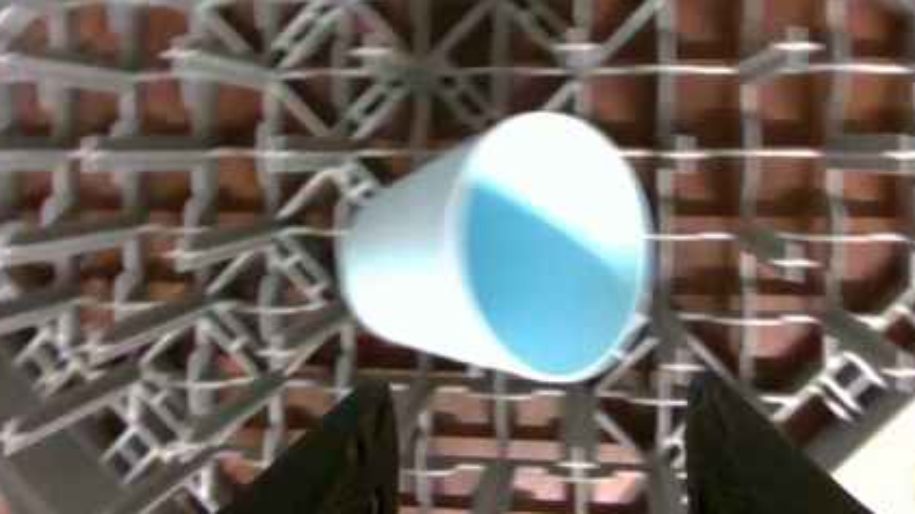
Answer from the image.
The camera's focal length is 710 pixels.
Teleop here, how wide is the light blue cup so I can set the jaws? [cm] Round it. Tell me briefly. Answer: The light blue cup is approximately 9 cm in width.
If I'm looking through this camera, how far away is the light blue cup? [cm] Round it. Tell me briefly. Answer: The z-distance from the camera to the light blue cup is 23 cm.
